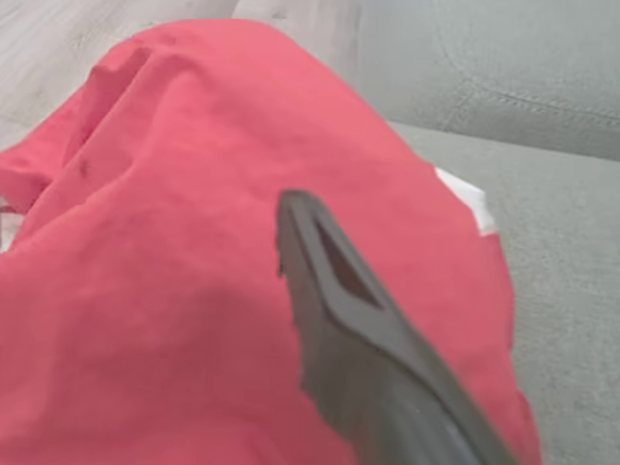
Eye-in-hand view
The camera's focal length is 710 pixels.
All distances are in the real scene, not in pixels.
**Measure how far the spot at (529, 151) and the spot at (445, 410) are from each other. Don't use digits.**
Seventeen inches.

**Work out how far the spot at (478, 99) is from the spot at (22, 98). Don't use digits.**
Thirty-two inches.

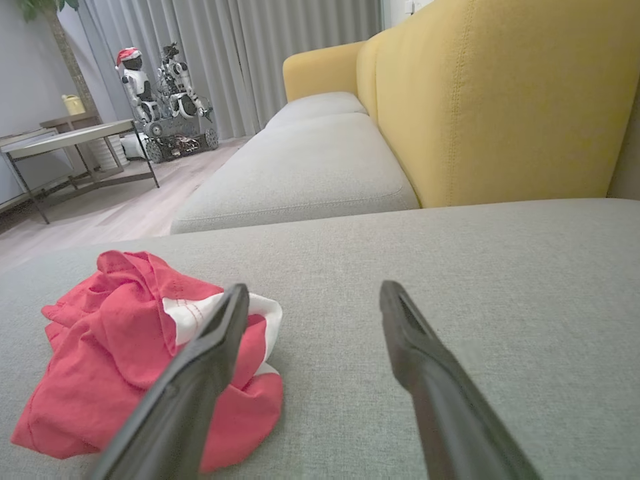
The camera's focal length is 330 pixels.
**Measure how far the table located at (69, 136) and the yellow backrest located at (496, 101) are from each other. Don't use digits.**
Eighty-seven inches.

**Work out how far the red garment located at (96, 373) is from the spot at (15, 100). Don't use digits.**
One hundred forty inches.

